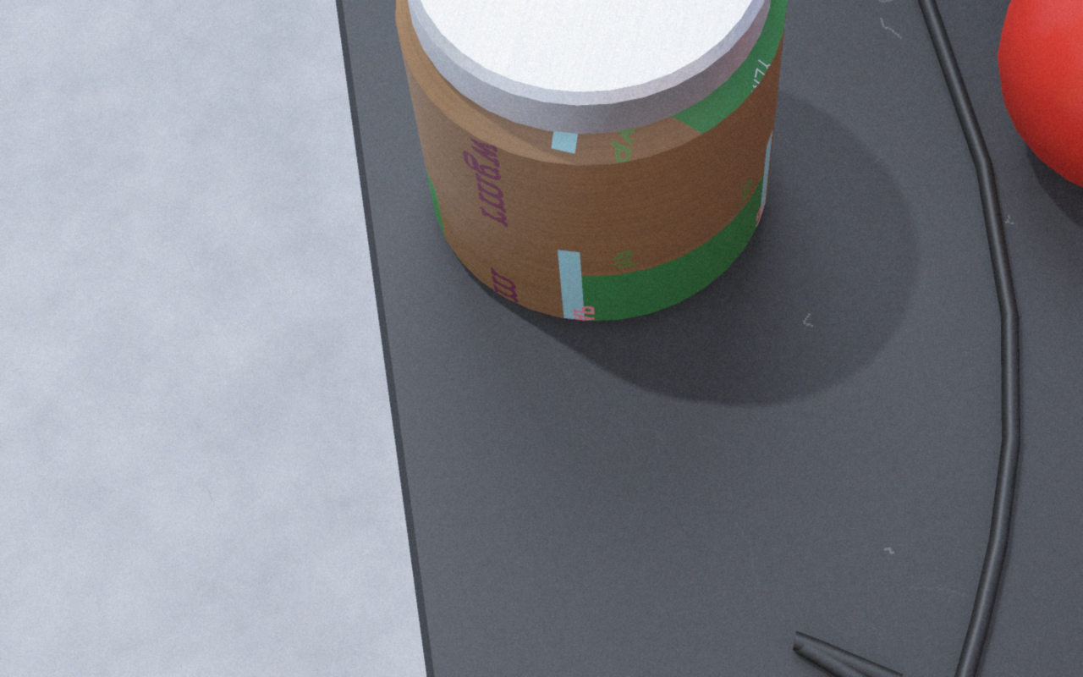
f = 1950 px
the spot at 405,105 depth value = 51.7 centimeters
the spot at 11,11 vs the spot at 651,30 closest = The spot at 651,30
range delta the spot at 271,67 minus the spot at 559,453 = 100.8 centimeters
distance from camera to the spot at 566,155 = 41.3 centimeters
the spot at 527,233 z distance from camera = 44.6 centimeters
